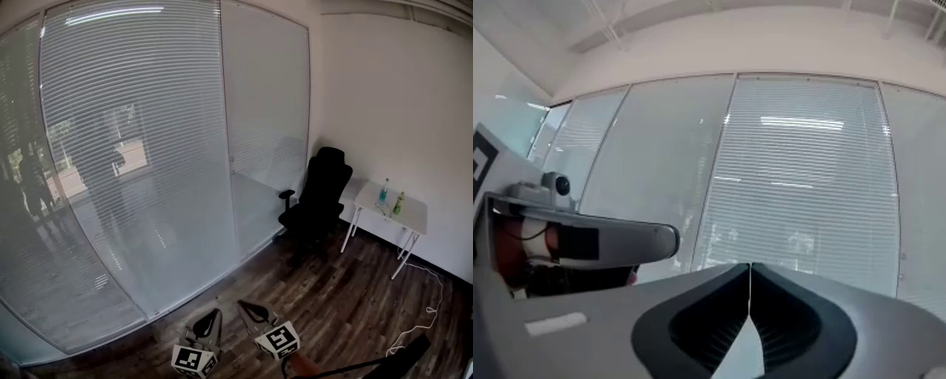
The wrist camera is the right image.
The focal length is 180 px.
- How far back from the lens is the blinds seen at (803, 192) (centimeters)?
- Somewhere near 95.7 centimeters.
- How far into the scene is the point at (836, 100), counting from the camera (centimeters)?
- Its depth is about 100.1 centimeters.
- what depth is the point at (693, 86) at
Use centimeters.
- Looks like 142.6 centimeters.
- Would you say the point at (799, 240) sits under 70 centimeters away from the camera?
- nope
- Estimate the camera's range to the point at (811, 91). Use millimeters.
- It's roughly 1076 millimeters from the lens.
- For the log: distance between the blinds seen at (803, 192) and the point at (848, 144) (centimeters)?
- Somewhere around 44.9 centimeters.
